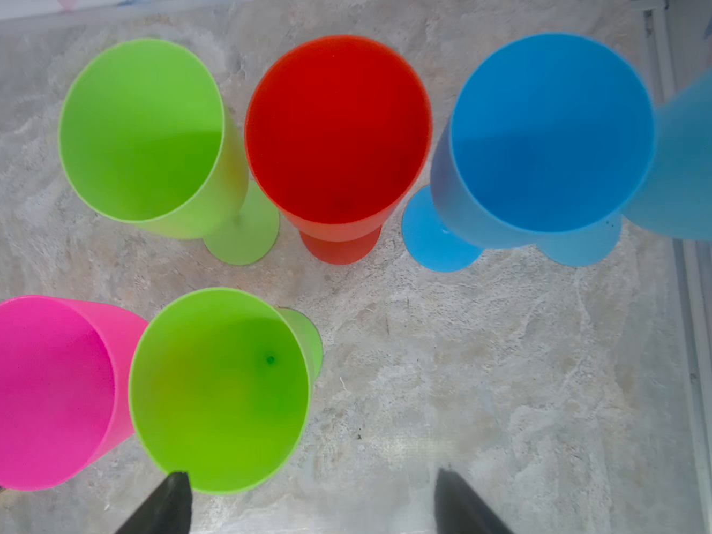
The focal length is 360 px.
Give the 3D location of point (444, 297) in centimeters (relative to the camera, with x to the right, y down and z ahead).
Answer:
(7.5, 2.6, 32.6)

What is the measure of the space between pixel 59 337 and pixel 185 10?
1.041 ft

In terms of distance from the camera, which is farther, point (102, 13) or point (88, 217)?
point (102, 13)

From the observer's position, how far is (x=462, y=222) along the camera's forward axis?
0.192 metres

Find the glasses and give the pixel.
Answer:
(220, 389)

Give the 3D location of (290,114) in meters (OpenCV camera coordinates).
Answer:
(-0.036, -0.074, 0.188)

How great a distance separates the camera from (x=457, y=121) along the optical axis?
18.1cm

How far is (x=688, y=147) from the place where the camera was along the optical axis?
190 mm

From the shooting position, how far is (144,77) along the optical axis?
178 millimetres

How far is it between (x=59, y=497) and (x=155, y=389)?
25.9 centimetres

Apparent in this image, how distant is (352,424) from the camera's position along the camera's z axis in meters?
0.309

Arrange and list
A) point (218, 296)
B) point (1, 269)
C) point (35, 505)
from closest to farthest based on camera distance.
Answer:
point (218, 296) < point (35, 505) < point (1, 269)

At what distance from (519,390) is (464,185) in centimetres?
22.2

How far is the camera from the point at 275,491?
30.0cm

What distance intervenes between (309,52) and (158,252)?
23.6 cm

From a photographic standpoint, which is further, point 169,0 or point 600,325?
point 169,0

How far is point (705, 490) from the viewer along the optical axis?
0.322 metres

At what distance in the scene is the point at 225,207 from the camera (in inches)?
7.70
